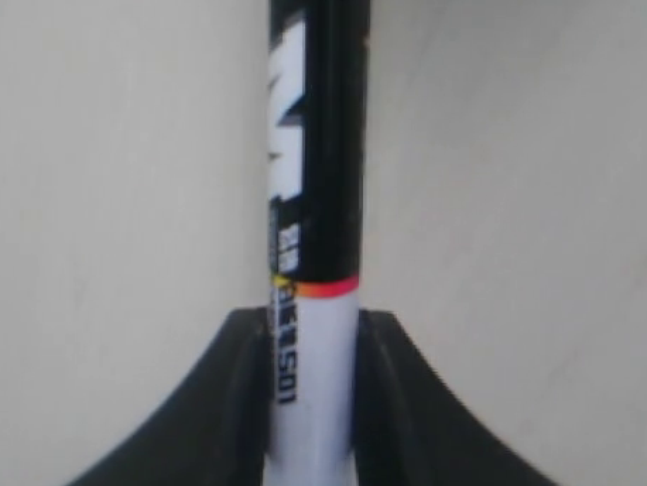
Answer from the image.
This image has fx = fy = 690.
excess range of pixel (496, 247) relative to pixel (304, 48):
4.7 cm
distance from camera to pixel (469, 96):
12.2 cm
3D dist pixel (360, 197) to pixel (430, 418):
3.0 cm
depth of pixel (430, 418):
8.5 cm
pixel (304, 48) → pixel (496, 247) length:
6.3 cm
